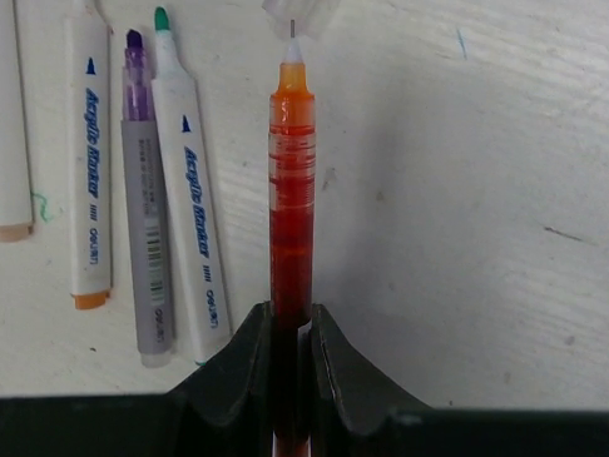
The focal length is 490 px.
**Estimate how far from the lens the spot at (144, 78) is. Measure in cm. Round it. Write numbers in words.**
fourteen centimetres

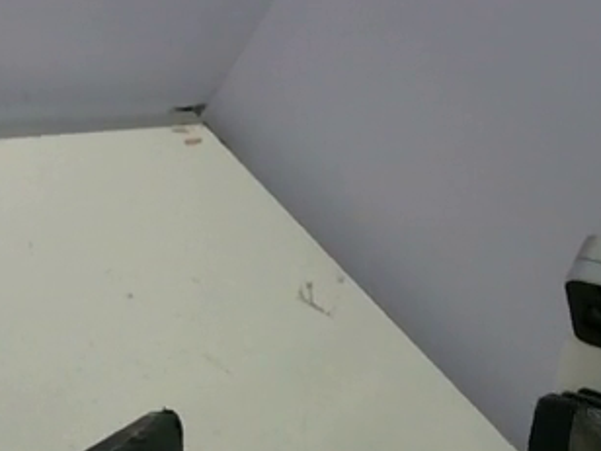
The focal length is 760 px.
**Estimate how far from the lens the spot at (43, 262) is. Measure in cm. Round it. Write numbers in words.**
sixty-three centimetres

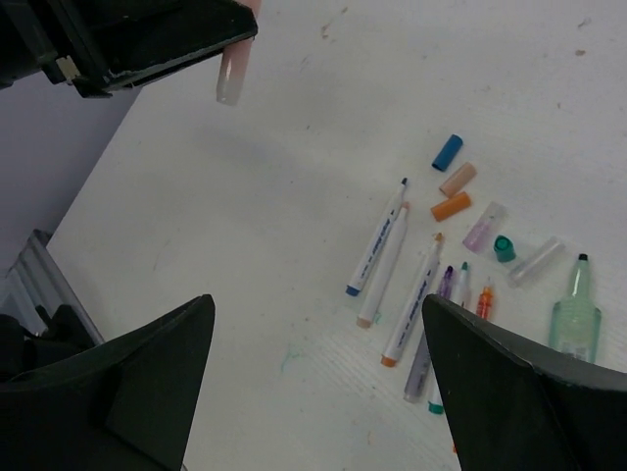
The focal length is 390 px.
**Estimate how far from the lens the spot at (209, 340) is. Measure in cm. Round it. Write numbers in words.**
fourteen centimetres

